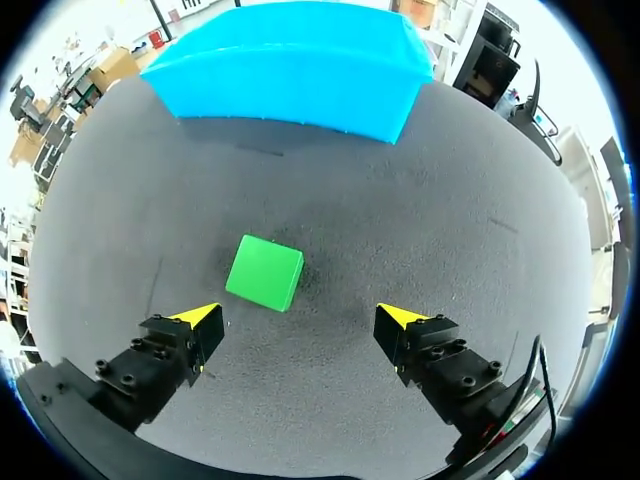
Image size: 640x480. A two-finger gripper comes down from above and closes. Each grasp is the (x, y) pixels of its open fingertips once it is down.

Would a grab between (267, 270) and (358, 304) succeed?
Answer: No

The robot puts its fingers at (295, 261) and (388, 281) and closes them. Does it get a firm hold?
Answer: No

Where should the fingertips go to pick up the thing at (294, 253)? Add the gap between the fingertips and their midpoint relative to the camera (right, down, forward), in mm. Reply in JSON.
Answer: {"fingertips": [[230, 259], [318, 290]], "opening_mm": 52, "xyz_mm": [-19, 22, 111]}

